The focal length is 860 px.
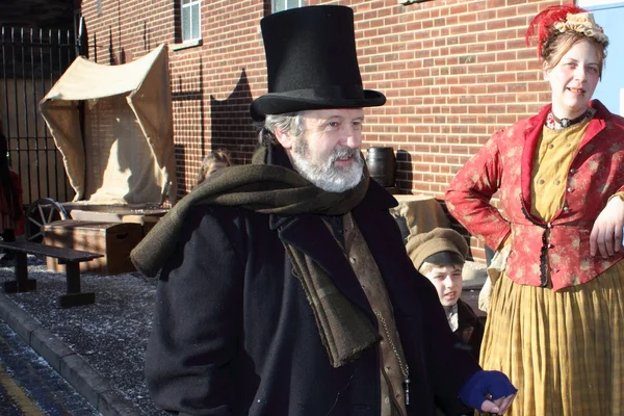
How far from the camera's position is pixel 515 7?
6.61 metres

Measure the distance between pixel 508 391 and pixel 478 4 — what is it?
512 cm

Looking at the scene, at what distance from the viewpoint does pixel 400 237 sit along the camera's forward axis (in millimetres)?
2547

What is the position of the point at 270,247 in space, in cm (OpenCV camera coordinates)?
(-11, 10, 225)

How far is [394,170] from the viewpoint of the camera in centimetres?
806

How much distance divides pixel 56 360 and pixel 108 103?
21.1 ft

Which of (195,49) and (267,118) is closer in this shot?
(267,118)

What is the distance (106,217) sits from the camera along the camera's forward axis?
10.3m

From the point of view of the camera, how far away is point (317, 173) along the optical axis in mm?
2311

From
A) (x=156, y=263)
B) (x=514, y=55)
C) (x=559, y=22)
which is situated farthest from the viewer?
(x=514, y=55)

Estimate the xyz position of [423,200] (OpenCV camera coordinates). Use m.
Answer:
(0.95, -0.07, 7.28)

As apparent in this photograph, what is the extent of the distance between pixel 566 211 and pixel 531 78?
11.3ft

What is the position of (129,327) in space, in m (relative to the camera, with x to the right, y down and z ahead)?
(-1.51, 0.98, 7.11)

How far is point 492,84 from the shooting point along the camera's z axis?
6910 mm

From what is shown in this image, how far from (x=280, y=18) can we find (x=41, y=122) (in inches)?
603

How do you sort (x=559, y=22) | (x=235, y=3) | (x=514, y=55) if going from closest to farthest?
1. (x=559, y=22)
2. (x=514, y=55)
3. (x=235, y=3)

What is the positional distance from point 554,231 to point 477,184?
44 cm

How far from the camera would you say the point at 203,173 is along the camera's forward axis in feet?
23.6

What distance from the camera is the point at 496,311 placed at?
3496 millimetres

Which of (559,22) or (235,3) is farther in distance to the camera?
(235,3)

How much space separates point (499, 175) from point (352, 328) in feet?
5.39

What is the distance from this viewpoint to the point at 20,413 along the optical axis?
17.6ft

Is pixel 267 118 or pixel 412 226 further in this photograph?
pixel 412 226
